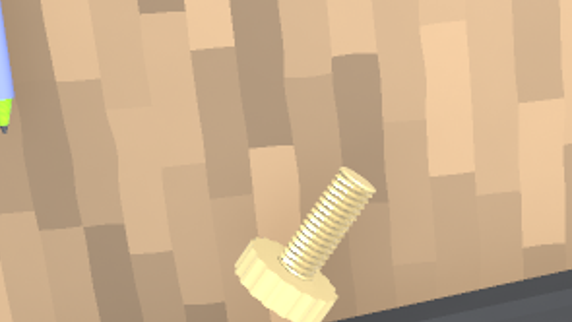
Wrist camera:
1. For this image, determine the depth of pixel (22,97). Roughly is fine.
298 millimeters.
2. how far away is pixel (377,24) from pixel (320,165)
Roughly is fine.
57 millimeters.
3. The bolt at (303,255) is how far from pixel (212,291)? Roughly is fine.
50 millimeters.
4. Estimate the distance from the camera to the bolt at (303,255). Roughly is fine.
281 millimeters.
